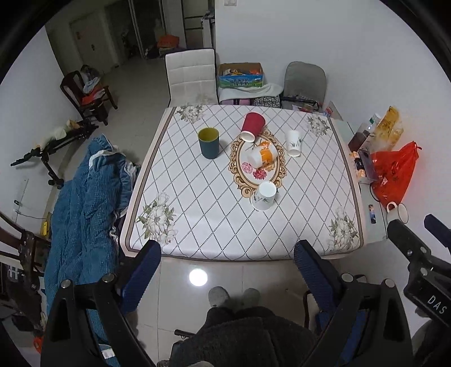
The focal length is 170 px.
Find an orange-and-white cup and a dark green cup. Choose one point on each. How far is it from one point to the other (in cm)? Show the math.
Orange-and-white cup: at (263, 156), depth: about 56.9 cm
Dark green cup: at (209, 142), depth: about 55.3 cm
Offset across the image: about 18.6 cm
Depth offset = 56.9 - 55.3 = 1.6 cm
Distance = sqrt(offset across the image^2 + depth offset^2) = sqrt(18.6^2 + 1.6^2) = 18.7 cm
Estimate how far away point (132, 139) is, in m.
1.687
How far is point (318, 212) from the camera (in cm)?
54.3
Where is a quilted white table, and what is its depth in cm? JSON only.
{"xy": [197, 214], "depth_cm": 54.4}
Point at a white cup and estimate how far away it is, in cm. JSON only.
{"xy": [293, 142], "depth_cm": 61.1}
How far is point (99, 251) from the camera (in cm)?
80.3
